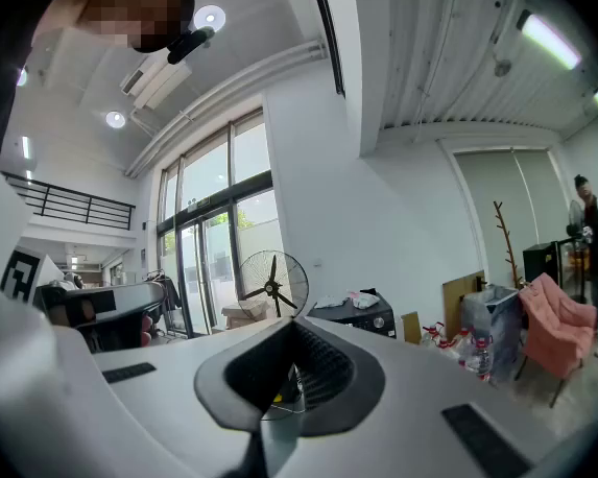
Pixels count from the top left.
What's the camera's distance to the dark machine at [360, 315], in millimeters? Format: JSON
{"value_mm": 1036}
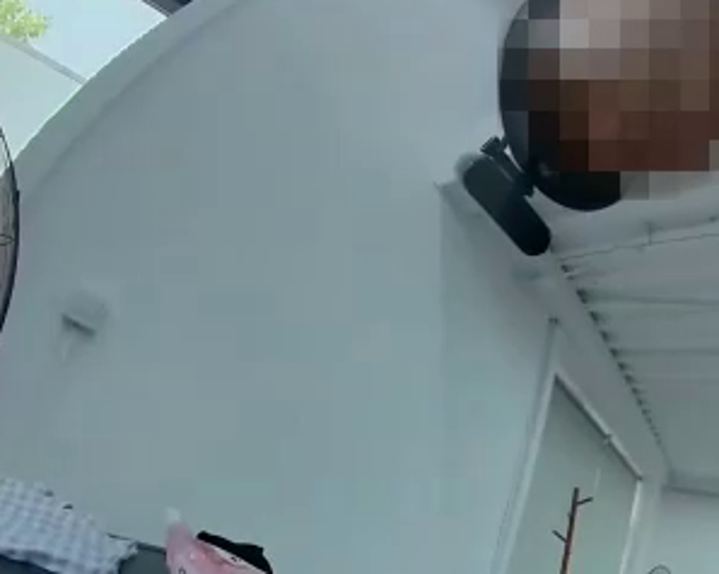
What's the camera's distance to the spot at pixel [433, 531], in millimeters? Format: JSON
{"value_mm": 1403}
